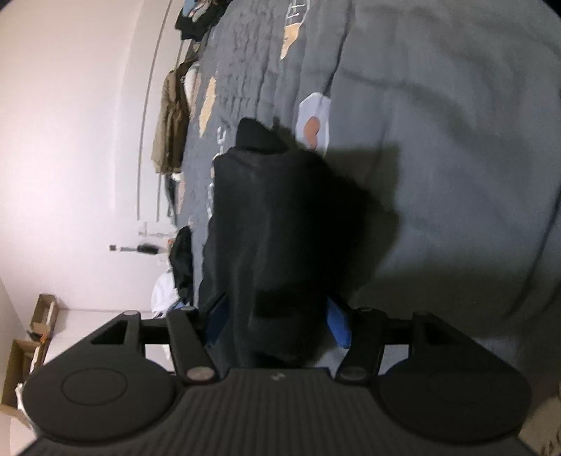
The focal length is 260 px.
Camera distance of pixel (103, 151)?
1469 millimetres
Camera distance of pixel (181, 288)?
794 millimetres
Camera distance of pixel (286, 45)?
222 millimetres
